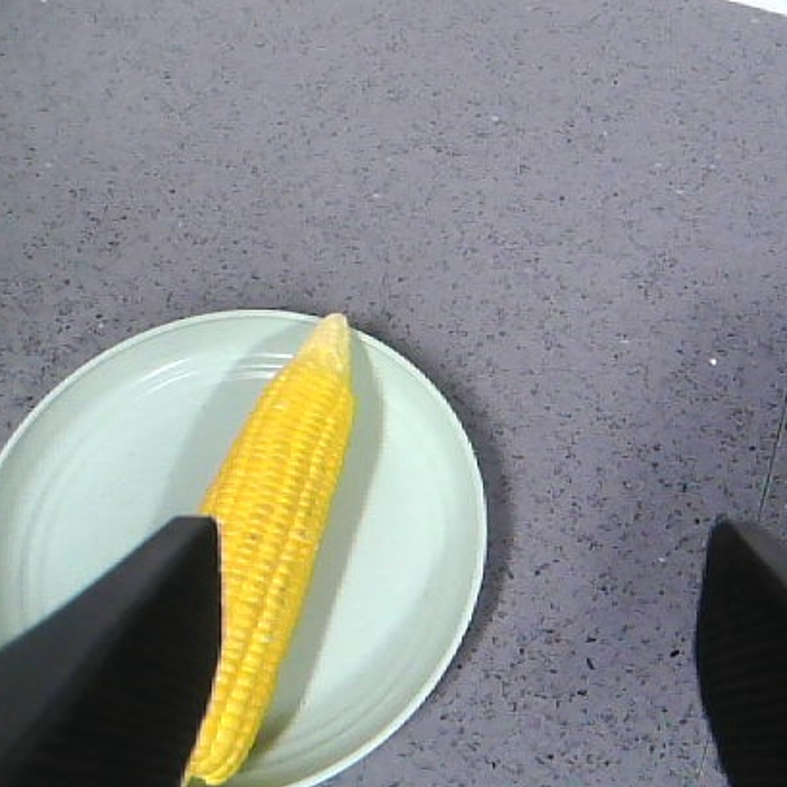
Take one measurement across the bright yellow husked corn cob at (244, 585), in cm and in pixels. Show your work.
True span ≈ 17.4 cm
Edges: (190, 777), (318, 323)
Apparent span = √((318 − 190)² + (777 − 323)²) = 472 px
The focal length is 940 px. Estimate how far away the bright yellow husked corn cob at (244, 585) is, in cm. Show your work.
Distance = focal length × true span / apparent span = 940 × 17.4 / 472 = 34.7 cm
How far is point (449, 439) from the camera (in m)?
0.39
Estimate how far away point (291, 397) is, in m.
0.37
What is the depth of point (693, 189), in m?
0.49
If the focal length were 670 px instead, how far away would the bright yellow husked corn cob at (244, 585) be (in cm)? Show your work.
Distance = focal length × true span / apparent span = 670 × 17.4 / 472 = 24.7 cm
